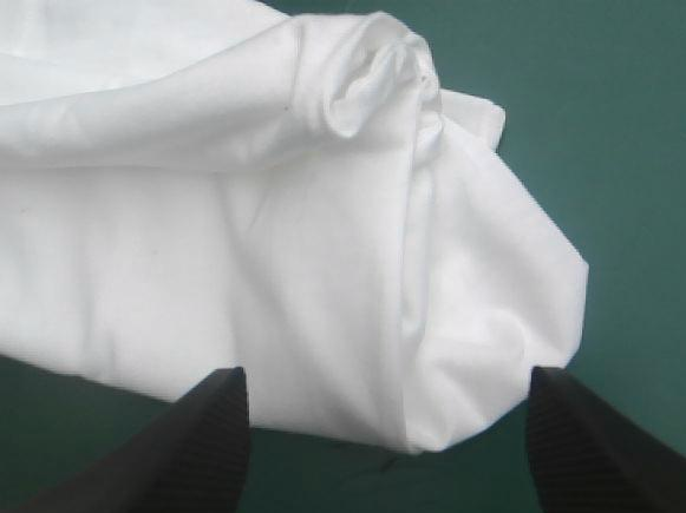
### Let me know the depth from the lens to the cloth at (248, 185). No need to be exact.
About 21cm

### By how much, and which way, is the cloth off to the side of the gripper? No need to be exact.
Left by 5cm

